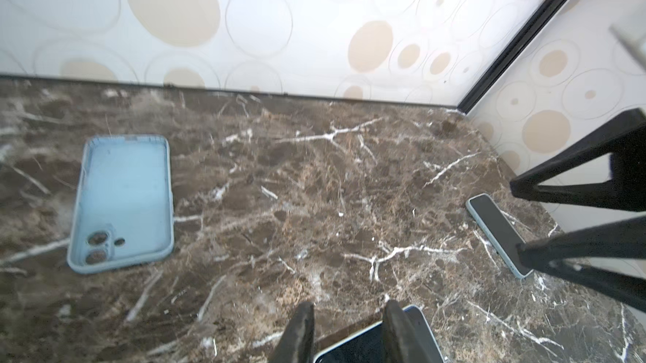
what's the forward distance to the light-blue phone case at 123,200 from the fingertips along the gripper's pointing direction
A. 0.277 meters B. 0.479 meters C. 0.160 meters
C
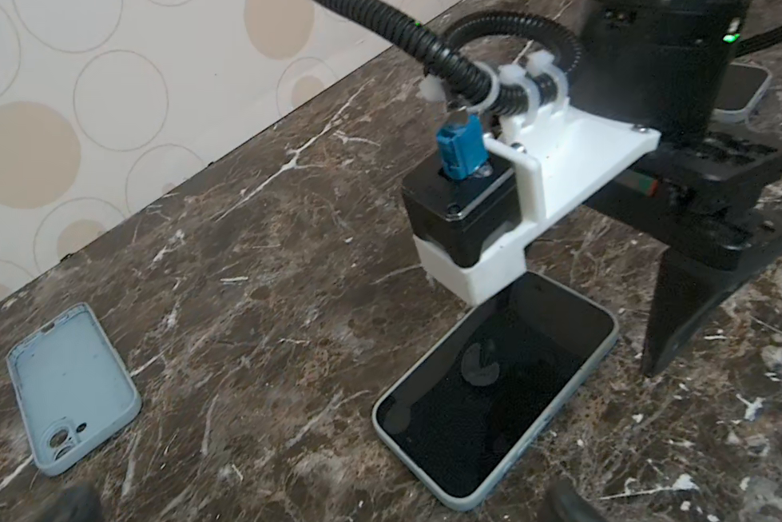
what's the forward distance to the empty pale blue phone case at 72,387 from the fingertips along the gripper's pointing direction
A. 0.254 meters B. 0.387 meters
A
